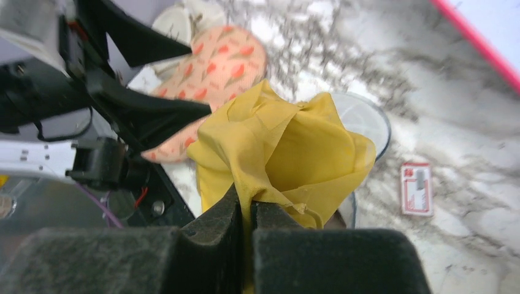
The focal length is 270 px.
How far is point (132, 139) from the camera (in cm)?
24.3
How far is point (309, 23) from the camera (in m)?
0.519
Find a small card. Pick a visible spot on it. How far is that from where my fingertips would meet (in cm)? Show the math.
Where the fingertips would meet: pixel (249, 181), depth ≈ 14.9 cm
Small card: pixel (416, 171), depth ≈ 36.7 cm
Ahead = object depth − fingertip depth = 36.7 − 14.9 = 21.8 cm
Right of the fingertips ≈ 22.1 cm
Down from the fingertips ≈ 1.4 cm
Total distance = √(ahead² + right² + down²) = √(21.8² + 22.1² + 1.4²) = 31.1 cm
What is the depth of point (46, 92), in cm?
22.3
